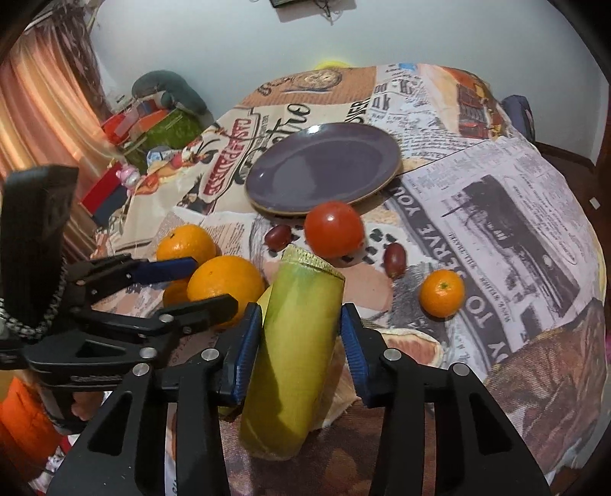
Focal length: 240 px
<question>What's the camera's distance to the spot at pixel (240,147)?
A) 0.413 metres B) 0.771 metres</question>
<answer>A</answer>
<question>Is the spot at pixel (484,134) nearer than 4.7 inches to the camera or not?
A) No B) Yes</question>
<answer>A</answer>
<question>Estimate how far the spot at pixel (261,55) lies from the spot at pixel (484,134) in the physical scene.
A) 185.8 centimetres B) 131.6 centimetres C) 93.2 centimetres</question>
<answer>B</answer>
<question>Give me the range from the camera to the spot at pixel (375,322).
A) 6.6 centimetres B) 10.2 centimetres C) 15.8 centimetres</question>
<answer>C</answer>
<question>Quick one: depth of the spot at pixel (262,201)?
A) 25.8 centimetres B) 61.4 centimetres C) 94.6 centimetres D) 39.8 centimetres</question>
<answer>A</answer>
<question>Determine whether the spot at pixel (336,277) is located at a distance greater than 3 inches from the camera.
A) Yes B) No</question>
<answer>A</answer>
